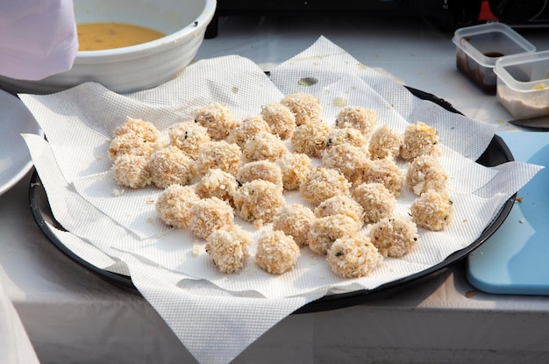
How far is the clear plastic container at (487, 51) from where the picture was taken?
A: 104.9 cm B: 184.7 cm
A
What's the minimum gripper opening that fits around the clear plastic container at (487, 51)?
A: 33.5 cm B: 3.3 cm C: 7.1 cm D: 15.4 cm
C
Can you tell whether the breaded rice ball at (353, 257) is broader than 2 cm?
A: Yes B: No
A
